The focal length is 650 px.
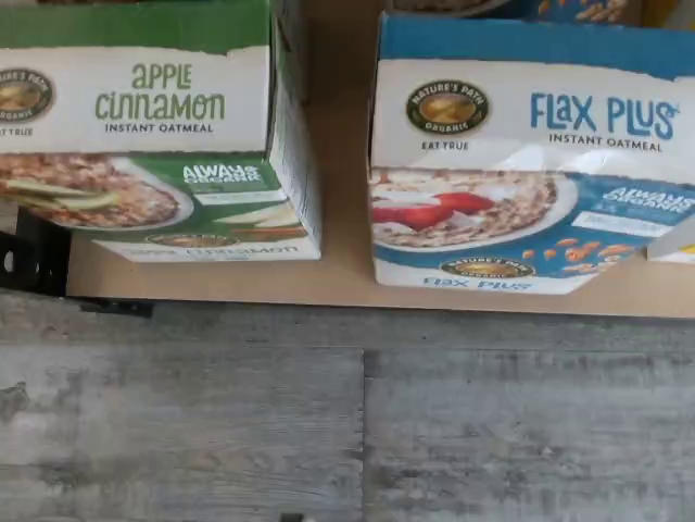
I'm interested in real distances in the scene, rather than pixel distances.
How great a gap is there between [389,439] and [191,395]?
157 mm

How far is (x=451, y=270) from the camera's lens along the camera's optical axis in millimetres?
354

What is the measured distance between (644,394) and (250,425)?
0.978 feet

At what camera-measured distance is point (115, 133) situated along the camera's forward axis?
243mm

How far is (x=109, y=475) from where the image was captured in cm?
50.9

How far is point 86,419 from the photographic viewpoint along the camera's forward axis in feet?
1.689

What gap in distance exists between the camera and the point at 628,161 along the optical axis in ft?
0.749

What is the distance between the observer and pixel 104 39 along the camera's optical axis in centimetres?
25.0

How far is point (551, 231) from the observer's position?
289mm

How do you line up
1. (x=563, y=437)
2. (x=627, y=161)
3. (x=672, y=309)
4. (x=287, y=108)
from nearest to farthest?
1. (x=627, y=161)
2. (x=287, y=108)
3. (x=672, y=309)
4. (x=563, y=437)

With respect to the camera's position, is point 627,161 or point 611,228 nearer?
point 627,161

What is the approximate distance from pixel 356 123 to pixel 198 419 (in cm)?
25.5

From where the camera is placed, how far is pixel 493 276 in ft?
1.190

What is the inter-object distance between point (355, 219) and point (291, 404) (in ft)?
0.528

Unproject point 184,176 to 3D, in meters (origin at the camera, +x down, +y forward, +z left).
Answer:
(-0.037, 0.251, 0.066)

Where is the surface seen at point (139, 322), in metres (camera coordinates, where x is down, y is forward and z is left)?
(0.039, 0.522, 0.172)

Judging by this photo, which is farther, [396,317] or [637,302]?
[396,317]
